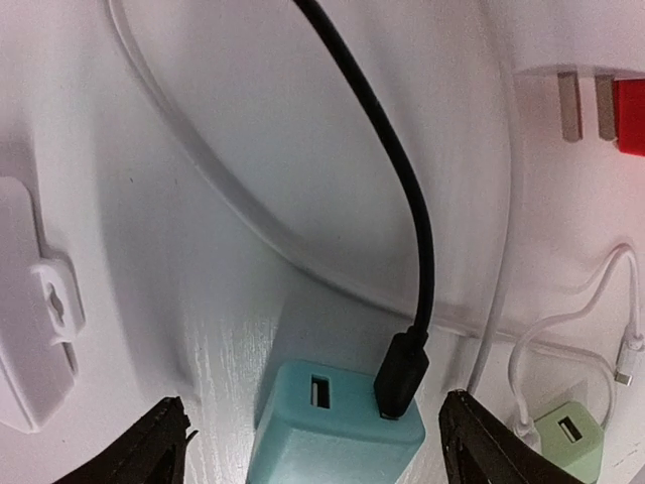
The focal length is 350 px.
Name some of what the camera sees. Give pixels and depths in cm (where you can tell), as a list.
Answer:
- plug [338,429]: 7.3 cm
- red-and-white adapter [630,116]
- black cable [418,232]
- green adapter [564,434]: 9.1 cm

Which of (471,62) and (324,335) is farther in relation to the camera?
(324,335)

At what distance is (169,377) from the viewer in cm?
9.9

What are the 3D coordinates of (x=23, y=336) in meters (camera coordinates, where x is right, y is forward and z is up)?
(-0.087, 0.075, -0.028)

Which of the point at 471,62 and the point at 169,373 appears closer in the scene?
the point at 471,62

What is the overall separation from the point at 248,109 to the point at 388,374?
73 millimetres

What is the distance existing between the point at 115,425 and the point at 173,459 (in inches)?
1.88

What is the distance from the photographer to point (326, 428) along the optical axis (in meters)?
0.072

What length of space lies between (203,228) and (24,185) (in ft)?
0.207

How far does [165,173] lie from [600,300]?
13.9 cm

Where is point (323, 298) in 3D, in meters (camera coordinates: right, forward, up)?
(0.002, 0.089, -0.015)

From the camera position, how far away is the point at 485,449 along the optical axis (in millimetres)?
66

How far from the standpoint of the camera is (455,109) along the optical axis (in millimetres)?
74

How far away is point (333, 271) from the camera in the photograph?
3.41 inches

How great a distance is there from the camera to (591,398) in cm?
10.4

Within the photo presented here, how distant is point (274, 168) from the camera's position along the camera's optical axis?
0.259 ft

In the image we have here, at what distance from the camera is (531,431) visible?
3.53 inches

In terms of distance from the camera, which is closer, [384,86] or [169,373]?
[384,86]
